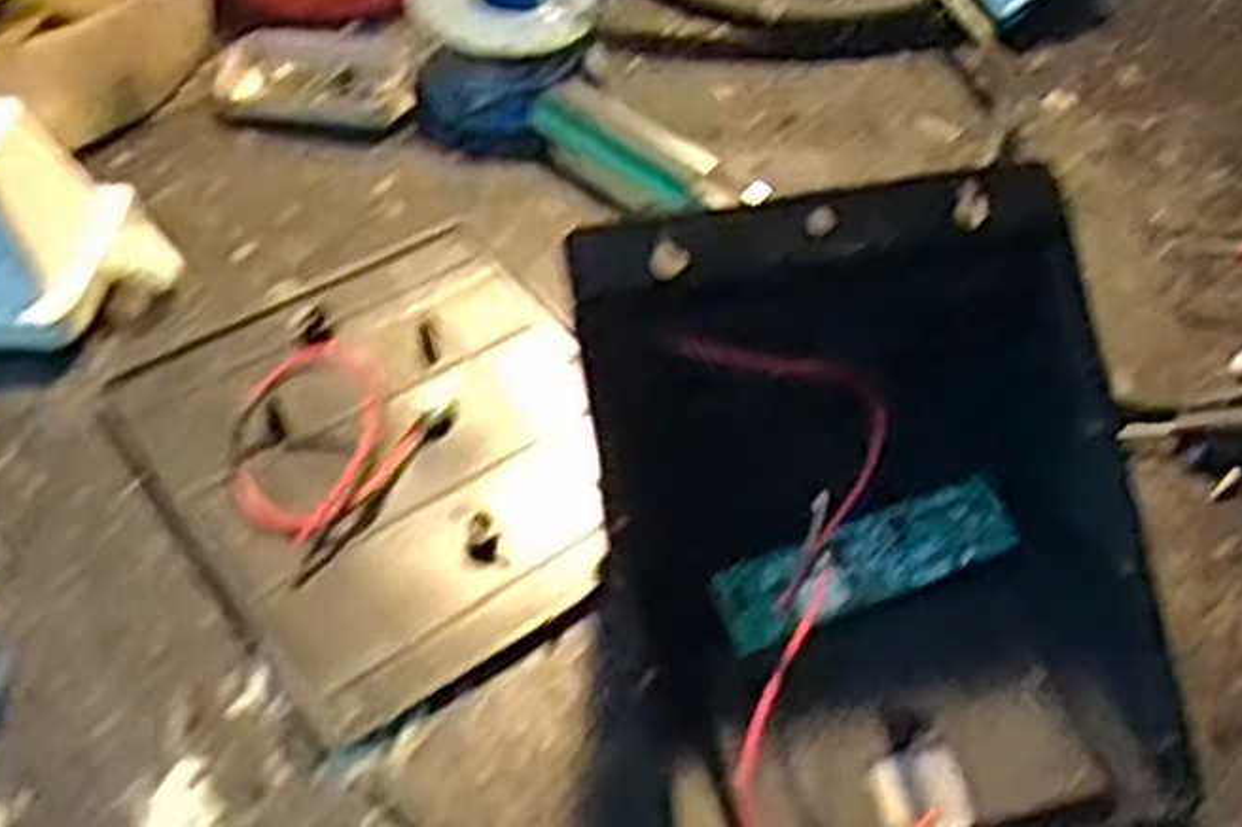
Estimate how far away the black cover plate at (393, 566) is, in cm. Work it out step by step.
Edge pixels: (210, 573), (577, 343)
Physical size ≈ 9.3 cm
Size in pixels = √((577 − 210)² + (573 − 343)²) = 433 px
Focal length ≈ 1470 px
Depth = focal length × physical size ÷ size in pixels = 1470 × 9.3 ÷ 433 = 31.6 cm
